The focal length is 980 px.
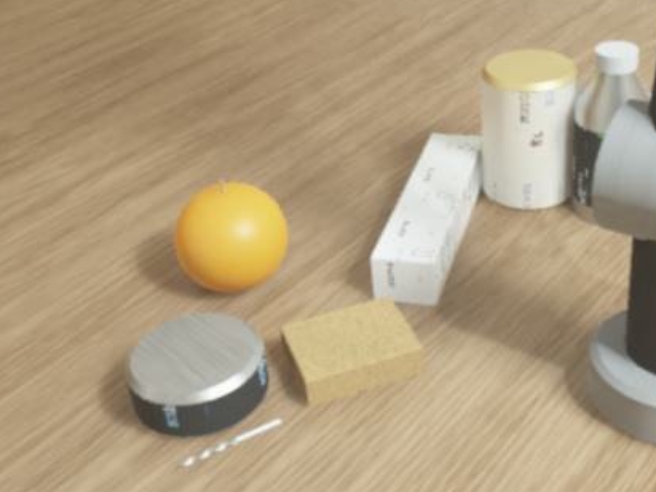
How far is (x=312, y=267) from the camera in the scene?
2.422 feet

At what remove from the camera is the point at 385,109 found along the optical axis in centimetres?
95.2

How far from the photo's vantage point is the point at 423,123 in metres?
0.919

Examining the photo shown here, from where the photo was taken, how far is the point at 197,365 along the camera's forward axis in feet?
1.975

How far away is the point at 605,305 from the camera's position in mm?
664

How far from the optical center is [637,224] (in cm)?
50.1

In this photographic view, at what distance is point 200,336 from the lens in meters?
0.625
